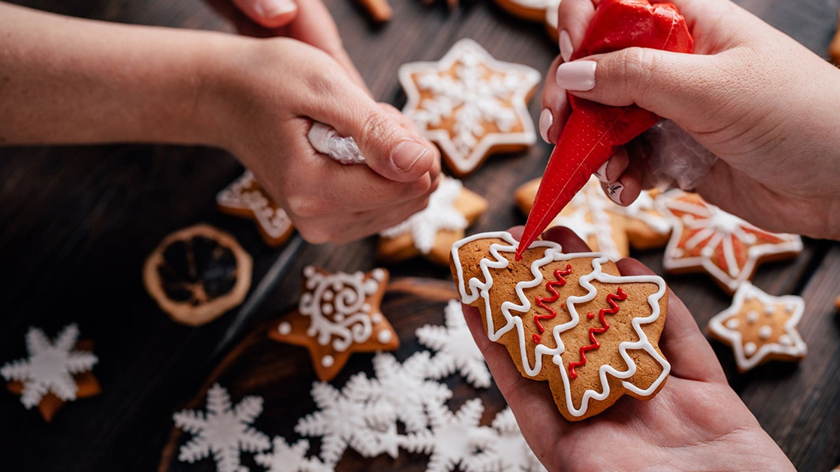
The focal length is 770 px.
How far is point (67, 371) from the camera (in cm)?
37.2
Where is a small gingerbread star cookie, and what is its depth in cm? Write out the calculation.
Location: (717, 240)
Edges: (660, 210), (796, 254)
Apparent size = √((796 - 660)² + (254 - 210)²) = 143 px
True size ≈ 7.2 cm
Depth = focal length × true size / apparent size = 770 × 7.2 / 143 = 38.8 cm
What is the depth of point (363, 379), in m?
0.364
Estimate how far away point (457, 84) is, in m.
0.417
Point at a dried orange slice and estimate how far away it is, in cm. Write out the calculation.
Location: (197, 274)
Edges: (146, 286), (252, 262)
Apparent size = √((252 - 146)² + (286 - 262)²) = 109 px
True size ≈ 5.5 cm
Depth = focal length × true size / apparent size = 770 × 5.5 / 109 = 38.9 cm
